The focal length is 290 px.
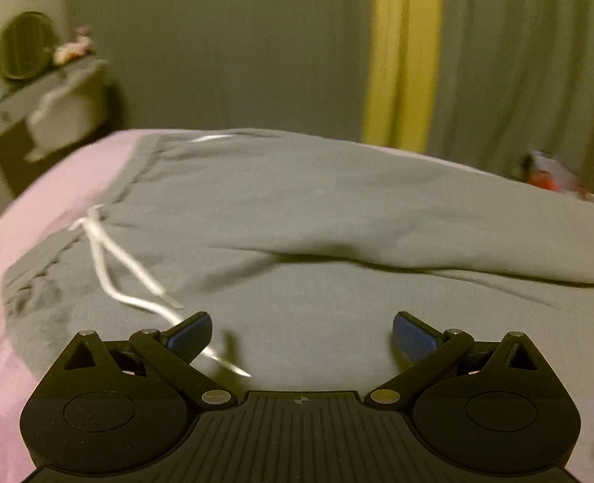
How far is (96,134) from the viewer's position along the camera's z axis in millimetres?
1323

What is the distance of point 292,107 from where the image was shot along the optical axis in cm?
115.9

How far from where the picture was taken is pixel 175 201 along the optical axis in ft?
0.851

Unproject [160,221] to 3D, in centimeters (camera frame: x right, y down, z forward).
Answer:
(-12.5, -1.8, 24.4)

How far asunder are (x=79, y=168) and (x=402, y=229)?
1.756ft

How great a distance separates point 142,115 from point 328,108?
1175 mm

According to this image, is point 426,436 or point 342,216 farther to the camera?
point 342,216

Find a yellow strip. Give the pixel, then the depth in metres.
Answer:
(402, 68), 0.914 metres

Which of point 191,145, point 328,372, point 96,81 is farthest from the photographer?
point 96,81

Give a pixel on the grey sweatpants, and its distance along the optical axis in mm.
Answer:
[337, 229], 203 mm

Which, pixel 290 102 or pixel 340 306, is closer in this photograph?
pixel 340 306

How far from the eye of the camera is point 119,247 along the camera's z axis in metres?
0.223

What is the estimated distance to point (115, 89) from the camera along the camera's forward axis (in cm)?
142.5

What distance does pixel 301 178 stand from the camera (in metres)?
0.265

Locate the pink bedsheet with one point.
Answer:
(50,191)

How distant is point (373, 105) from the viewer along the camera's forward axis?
1.041 metres

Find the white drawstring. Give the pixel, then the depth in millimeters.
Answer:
(103,276), 203 millimeters

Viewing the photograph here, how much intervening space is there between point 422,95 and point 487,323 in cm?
108.0

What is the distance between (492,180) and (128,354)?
34.1 centimetres

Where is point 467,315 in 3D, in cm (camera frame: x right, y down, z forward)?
(11.6, 5.0, 16.9)

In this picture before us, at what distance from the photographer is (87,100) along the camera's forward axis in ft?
3.672
